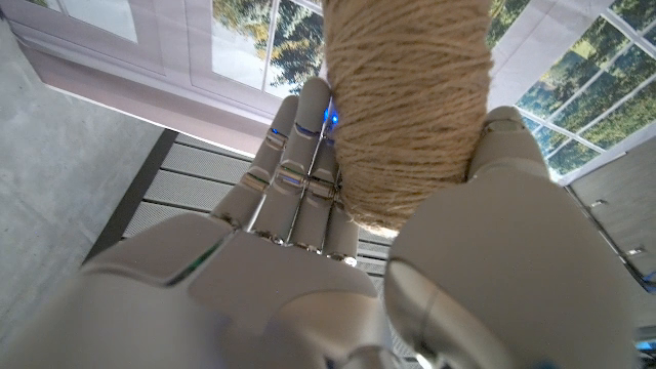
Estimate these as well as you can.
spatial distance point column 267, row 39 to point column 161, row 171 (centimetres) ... 113.5
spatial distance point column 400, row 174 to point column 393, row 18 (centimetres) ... 5.0
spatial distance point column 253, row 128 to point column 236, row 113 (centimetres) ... 5.8
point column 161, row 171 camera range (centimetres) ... 126.2
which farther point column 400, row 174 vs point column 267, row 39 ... point column 267, row 39
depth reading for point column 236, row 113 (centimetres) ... 61.6
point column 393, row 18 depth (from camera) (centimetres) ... 7.7
